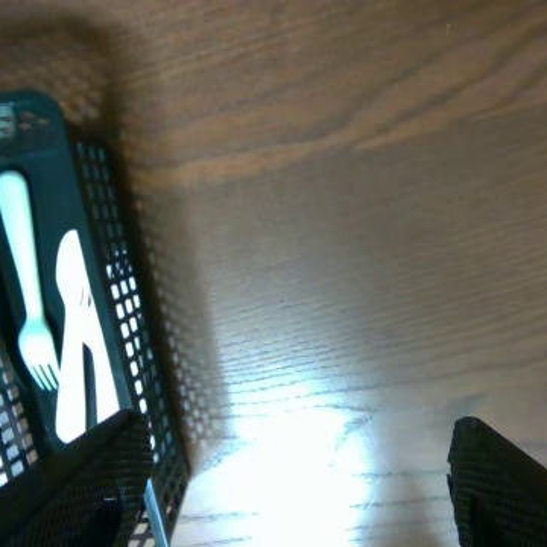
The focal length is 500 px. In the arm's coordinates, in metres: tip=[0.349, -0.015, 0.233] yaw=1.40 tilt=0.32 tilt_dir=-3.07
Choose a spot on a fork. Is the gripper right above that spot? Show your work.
Fork: at (35, 341)
Where the gripper would land: (325, 280)
Offset right in the image ≈ -0.203 m
Offset up in the image ≈ -0.046 m
Image right, in the arm's axes = (cos(yaw), sin(yaw)) = (cos(1.40), sin(1.40)) = (0.170, 0.985)
Image up, in the arm's axes = (-sin(yaw), cos(yaw)) = (-0.985, 0.170)
Move = offset right × image right + offset up × image up = -0.203 × (0.170, 0.985) + (-0.046) × (-0.985, 0.170) = (0.011, -0.208) m
New position = tip + move = (0.349, -0.015) + (0.011, -0.208) = (0.360, -0.223) m
Distance to move = √(0.011² + (-0.208)²) = 0.208 m
Lined up (within 0.02 m)? 0.208 ≥ 0.02, so no
